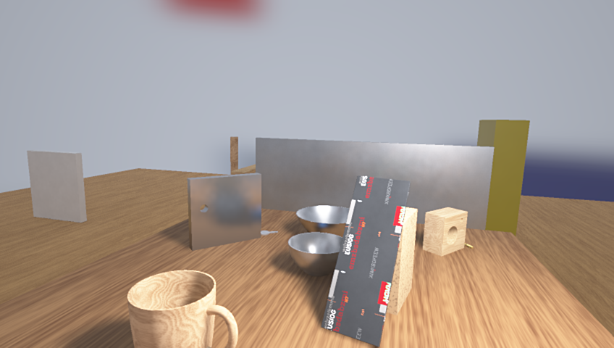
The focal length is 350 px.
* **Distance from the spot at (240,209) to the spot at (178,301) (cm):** 35.5
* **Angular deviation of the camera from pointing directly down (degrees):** 81
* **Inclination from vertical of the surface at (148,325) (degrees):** 3
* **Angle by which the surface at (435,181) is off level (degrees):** 90
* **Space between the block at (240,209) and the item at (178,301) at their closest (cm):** 30.0
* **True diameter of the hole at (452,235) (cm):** 4.3
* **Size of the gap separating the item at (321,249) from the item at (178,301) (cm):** 20.1
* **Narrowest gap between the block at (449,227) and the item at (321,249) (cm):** 21.4
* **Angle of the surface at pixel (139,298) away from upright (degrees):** 2
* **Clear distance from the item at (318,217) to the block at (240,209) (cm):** 8.4
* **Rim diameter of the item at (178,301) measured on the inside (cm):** 8.9
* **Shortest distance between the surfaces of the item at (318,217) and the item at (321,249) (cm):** 6.5
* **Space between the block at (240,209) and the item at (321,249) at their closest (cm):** 16.4
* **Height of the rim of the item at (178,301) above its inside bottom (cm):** 8.5
